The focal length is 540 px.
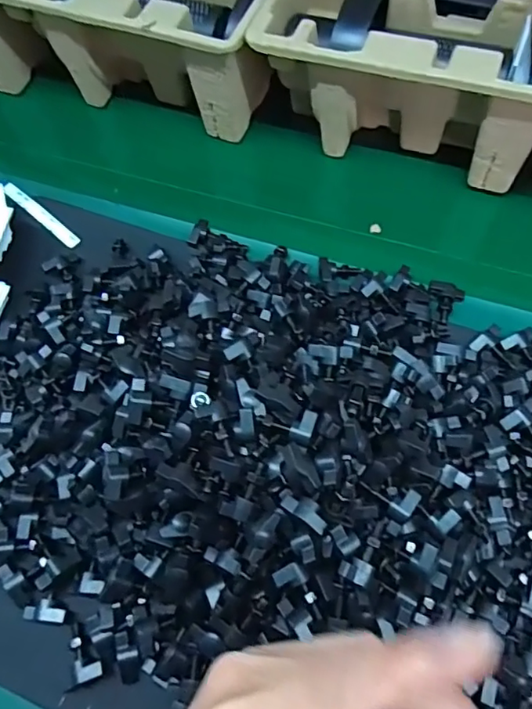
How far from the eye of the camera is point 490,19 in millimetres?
395

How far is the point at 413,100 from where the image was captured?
1.362 feet

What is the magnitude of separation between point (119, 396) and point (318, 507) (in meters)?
0.133

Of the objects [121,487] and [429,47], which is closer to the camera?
[121,487]

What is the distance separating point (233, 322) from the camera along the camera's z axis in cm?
34.4

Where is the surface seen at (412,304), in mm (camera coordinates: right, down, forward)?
(104, -36, 381)

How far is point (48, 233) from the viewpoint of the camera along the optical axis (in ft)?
1.408

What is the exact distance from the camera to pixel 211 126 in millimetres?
465

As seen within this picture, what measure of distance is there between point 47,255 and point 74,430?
15.6cm

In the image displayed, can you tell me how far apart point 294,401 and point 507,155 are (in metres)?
0.257

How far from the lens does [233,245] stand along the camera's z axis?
41.3 centimetres

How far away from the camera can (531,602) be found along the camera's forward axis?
0.983 ft

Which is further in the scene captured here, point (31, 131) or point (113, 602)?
point (31, 131)

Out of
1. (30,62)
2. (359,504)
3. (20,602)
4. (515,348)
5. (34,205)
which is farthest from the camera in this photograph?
(30,62)

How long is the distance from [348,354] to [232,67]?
0.245m

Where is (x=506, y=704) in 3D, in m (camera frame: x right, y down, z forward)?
(0.124, 0.180, 0.285)

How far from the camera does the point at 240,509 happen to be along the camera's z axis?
28.8 cm

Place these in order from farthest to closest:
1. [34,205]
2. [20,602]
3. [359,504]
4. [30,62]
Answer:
[30,62], [34,205], [20,602], [359,504]

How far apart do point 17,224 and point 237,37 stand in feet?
0.720

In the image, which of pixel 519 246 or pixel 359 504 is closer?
pixel 359 504

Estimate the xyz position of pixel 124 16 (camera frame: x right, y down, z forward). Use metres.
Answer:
(-0.104, -0.249, 0.390)

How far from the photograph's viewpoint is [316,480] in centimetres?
28.0

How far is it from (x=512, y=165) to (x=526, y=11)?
0.353 ft
